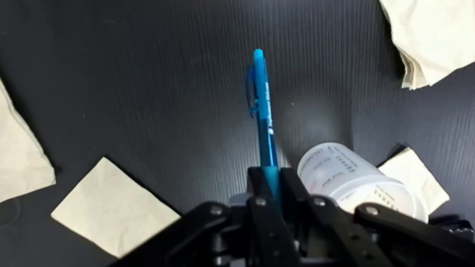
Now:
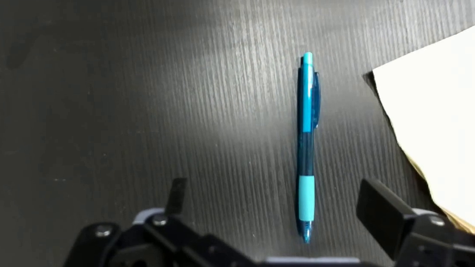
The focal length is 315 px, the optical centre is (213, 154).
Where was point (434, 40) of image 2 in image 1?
out of view
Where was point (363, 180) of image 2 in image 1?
on the gripper
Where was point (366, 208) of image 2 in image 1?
on the gripper
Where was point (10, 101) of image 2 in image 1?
out of view
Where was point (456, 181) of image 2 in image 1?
[416, 24]
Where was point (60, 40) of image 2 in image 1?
out of view
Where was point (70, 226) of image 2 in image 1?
[120, 55]
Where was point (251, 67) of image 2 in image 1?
out of view
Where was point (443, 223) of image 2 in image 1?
on the gripper
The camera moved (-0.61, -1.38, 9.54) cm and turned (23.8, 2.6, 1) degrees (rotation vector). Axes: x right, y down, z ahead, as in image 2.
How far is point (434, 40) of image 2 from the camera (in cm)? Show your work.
In image 1: out of view, so can't triangulate
Depth by eye ≈ 23.8 cm
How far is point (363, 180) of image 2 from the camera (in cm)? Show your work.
In image 1: it moves with the camera, so can't triangulate
Depth by eye ≈ 15.5 cm
